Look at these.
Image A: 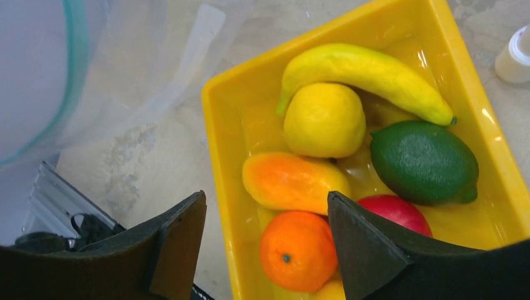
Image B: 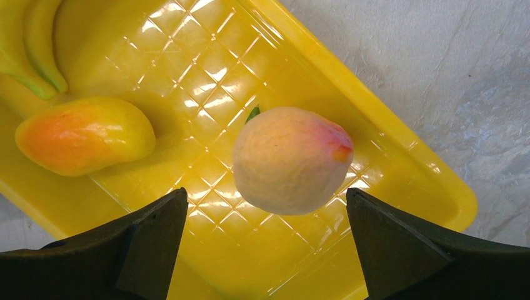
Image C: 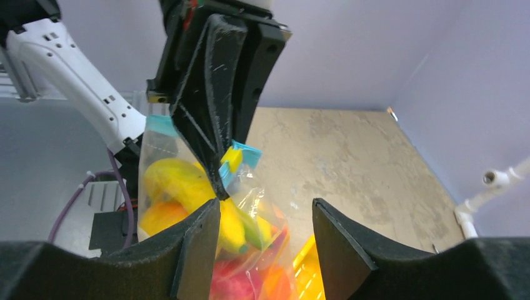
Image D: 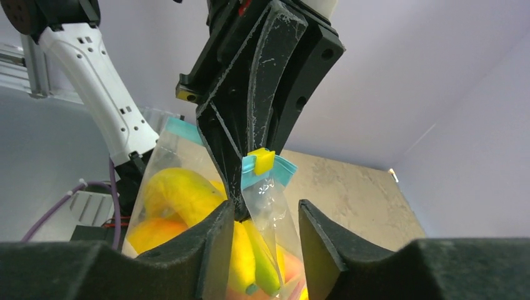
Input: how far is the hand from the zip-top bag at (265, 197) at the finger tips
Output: 5 millimeters
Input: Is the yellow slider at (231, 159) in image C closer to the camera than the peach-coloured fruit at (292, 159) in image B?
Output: no
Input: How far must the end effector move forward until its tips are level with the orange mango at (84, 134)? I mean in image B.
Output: 66 millimeters
